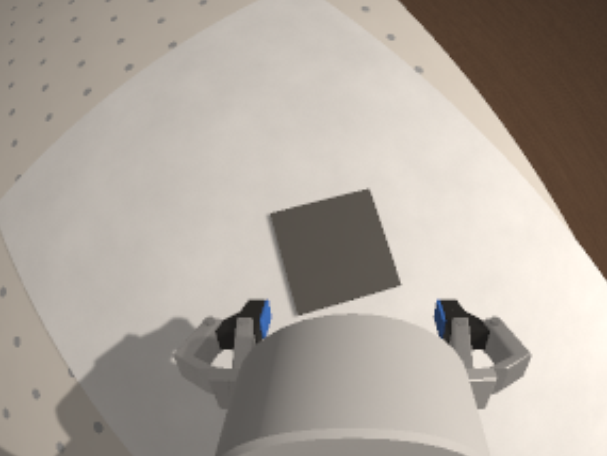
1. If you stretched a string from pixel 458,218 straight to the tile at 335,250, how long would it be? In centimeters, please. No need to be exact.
9 centimeters
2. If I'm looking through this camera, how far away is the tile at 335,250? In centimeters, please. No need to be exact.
23 centimeters
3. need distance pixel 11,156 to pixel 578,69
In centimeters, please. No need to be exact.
167 centimeters
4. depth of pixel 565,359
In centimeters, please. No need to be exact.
21 centimeters
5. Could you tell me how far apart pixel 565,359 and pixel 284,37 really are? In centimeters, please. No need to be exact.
34 centimeters
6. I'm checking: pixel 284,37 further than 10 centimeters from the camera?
yes
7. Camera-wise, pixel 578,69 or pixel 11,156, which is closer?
pixel 11,156
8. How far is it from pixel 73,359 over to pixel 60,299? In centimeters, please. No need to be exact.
4 centimeters
